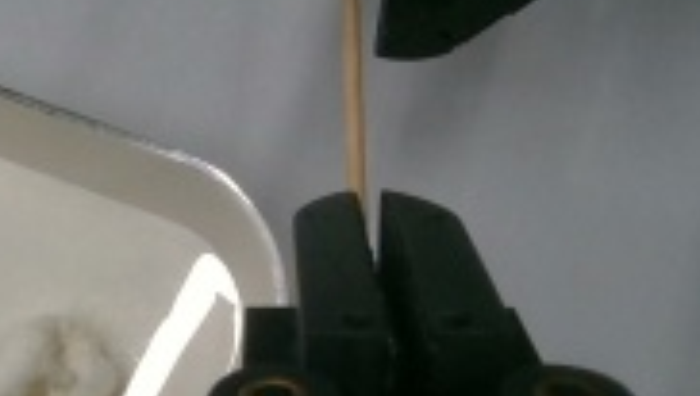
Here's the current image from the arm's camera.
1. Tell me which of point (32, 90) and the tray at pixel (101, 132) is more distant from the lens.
point (32, 90)
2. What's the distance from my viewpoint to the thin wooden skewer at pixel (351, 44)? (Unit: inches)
6.7
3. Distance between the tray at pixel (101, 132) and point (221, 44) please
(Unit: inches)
1.6
